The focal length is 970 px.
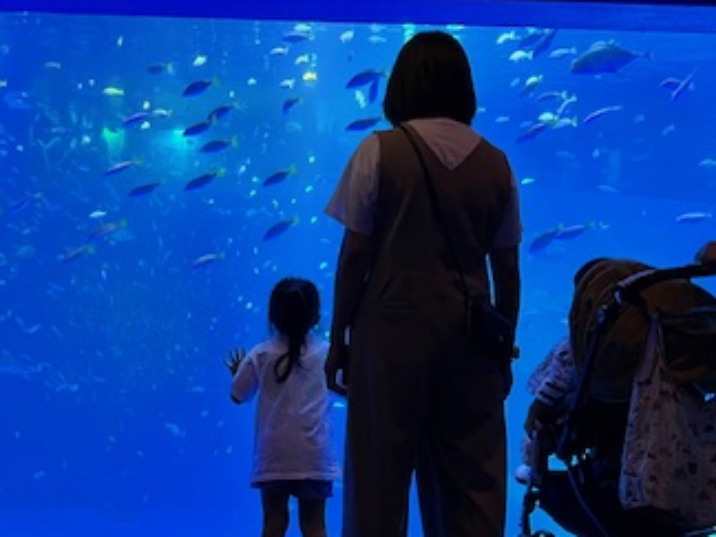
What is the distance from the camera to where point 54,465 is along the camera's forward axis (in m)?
16.8

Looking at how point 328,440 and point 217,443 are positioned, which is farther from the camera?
point 217,443

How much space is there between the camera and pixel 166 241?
15965mm

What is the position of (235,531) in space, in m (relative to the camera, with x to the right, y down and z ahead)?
(-1.92, 4.08, 14.95)

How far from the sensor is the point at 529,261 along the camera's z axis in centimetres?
1870

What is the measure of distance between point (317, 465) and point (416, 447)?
86 cm

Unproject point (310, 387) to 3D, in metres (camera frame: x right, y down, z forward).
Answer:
(-0.18, 0.43, 3.49)

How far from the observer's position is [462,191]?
102 inches

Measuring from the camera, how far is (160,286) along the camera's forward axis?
15.9 meters

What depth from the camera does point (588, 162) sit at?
48.7 feet

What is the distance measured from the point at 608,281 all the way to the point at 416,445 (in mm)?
942

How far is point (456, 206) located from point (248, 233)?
45.2 feet

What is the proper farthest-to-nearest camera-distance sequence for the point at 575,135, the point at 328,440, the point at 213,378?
1. the point at 213,378
2. the point at 575,135
3. the point at 328,440

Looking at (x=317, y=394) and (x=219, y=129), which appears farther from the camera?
(x=219, y=129)

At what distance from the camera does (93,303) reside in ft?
55.0

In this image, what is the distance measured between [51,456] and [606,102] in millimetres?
11547

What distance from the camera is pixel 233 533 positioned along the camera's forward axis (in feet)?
48.9

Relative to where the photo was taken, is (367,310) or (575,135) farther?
(575,135)

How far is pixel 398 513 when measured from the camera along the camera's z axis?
2577 mm

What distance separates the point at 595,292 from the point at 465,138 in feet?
2.69

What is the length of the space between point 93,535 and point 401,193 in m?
13.6

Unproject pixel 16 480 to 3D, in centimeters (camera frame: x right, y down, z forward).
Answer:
(-590, 367, 1629)

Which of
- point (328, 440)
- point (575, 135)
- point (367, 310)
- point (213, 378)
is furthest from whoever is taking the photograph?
point (213, 378)
